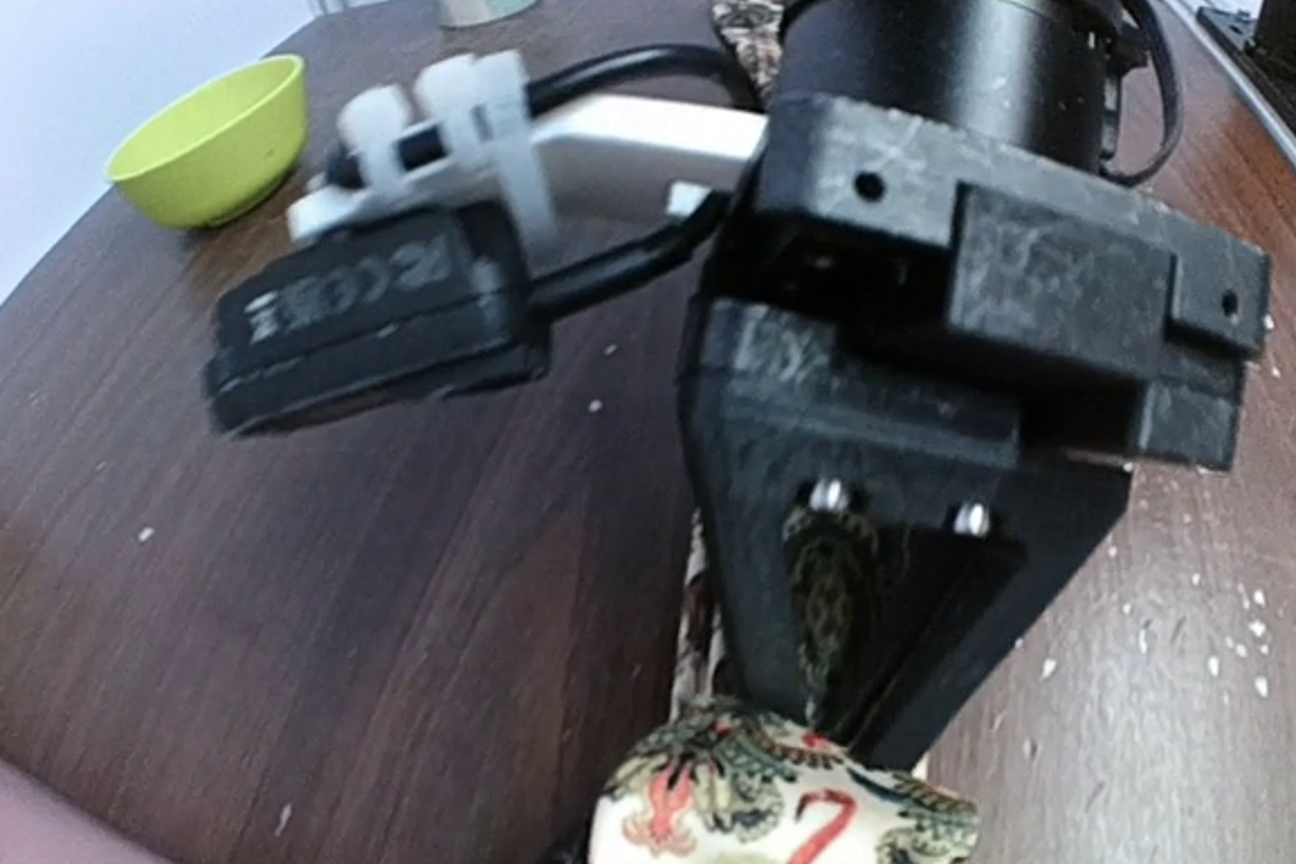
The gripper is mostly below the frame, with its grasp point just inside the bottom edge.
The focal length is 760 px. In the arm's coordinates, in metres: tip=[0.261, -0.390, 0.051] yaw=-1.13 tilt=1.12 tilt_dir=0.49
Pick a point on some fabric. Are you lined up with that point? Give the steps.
Fabric: at (751, 856)
Spot straight below the gripper: (745, 856)
Offset right in the picture ≈ 0.003 m
Offset up in the picture ≈ -0.004 m
Picture right, in the arm's axes = (cos(yaw), sin(yaw)) = (cos(-1.13), sin(-1.13)) = (0.427, -0.904)
Picture up, in the arm's axes = (-sin(yaw), cos(yaw)) = (0.904, 0.427)
Move = offset right × picture right + offset up × picture up = 0.003 × (0.427, -0.904) + (-0.004) × (0.904, 0.427) = (-0.002, -0.004) m
Goal = tip + move = (0.261, -0.390) + (-0.002, -0.004) = (0.259, -0.394) m
Length of the move = √((-0.002)² + (-0.004)²) = 0.004 m
Lined up (within 0.02 m)? 0.004 < 0.02, so yes
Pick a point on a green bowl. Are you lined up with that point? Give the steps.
Green bowl: at (207, 160)
Spot straight below the gripper: (745, 856)
Offset right in the picture ≈ -0.233 m
Offset up in the picture ≈ 0.244 m
Picture right, in the arm's axes = (cos(yaw), sin(yaw)) = (cos(-1.13), sin(-1.13)) = (0.427, -0.904)
Picture up, in the arm's axes = (-sin(yaw), cos(yaw)) = (0.904, 0.427)
Move = offset right × picture right + offset up × picture up = -0.233 × (0.427, -0.904) + 0.244 × (0.904, 0.427) = (0.121, 0.315) m
Goal = tip + move = (0.261, -0.390) + (0.121, 0.315) = (0.382, -0.075) m
Length of the move = √(0.121² + 0.315²) = 0.337 m
Lined up (within 0.02 m)? 0.337 ≥ 0.02, so no
